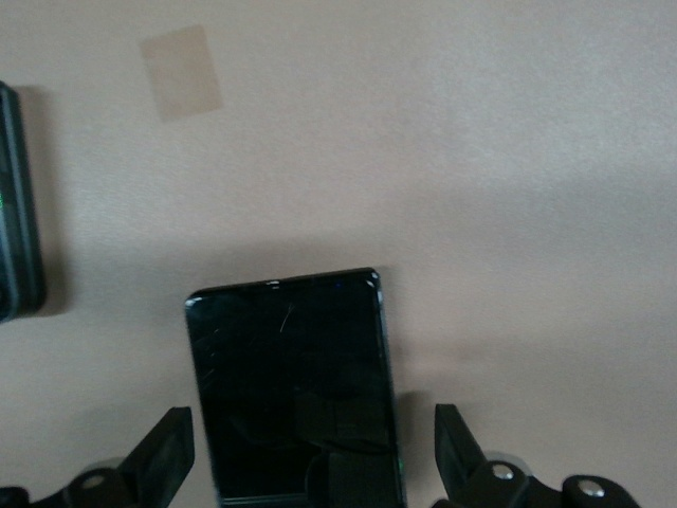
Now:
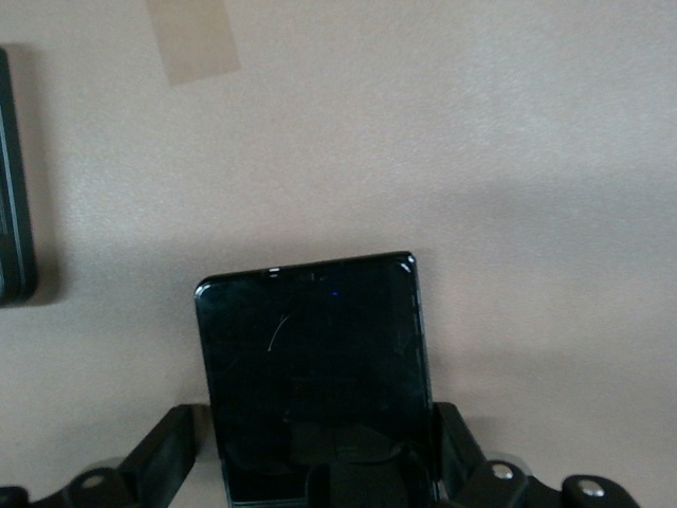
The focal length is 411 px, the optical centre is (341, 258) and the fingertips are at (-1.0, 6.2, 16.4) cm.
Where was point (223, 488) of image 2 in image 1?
[212, 484]
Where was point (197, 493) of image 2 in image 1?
[190, 484]
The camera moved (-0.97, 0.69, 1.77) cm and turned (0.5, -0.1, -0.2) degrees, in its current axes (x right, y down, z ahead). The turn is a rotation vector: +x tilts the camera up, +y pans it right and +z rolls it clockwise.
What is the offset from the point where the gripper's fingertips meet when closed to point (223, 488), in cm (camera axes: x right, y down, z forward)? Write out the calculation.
In image 1: (212, 484)
Lens distortion: small
With the camera's turn undone = (212, 484) rotated by (-0.5, 0.1, 0.2) degrees = (211, 488)
Shift in x = 211 - 223 = -12 px
Pixels from centre = 211 - 341 = -130 px
Depth = (focal length * move right - pixels from centre * move ahead) / shift = (411 * (-0.97) - (-130) * 1.77) / (-12) = (-398.67 - (-230.1)) / (-12) = -168.57 / (-12) = 14.0 cm
Right of the camera = (x - centre x) * depth / focal length = (223 - 341) * 14.0 / 411 = -4.0 cm
Down from the camera = (y - centre y) * depth / focal length = (488 - 258) * 14.0 / 411 = 7.8 cm
Offset = (right, down, depth) - fingertips = (-4.0, 7.8, 14.0) - (-1.0, 6.2, 16.4) = (-3.0, 1.6, -2.4) cm
Between the fingers? maybe
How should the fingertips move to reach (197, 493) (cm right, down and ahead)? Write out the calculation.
In image 1: (190, 484)
Lens distortion: small
With the camera's turn undone = (190, 484) rotated by (-0.5, 0.1, 0.2) degrees = (189, 488)
Shift in x = 189 - 197 = -8 px, too small to triangulate
Depth ~ 14.4 cm
Right of the camera = (x - centre x) * depth / focal length = (197 - 341) * 14.4 / 411 = -5.0 cm
Down from the camera = (y - centre y) * depth / focal length = (493 - 258) * 14.4 / 411 = 8.2 cm
Offset = (right, down, depth) - fingertips = (-5.0, 8.2, 14.4) - (-1.0, 6.2, 16.4) = (-4.0, 2.0, -2.0) cm
Between the fingers? no
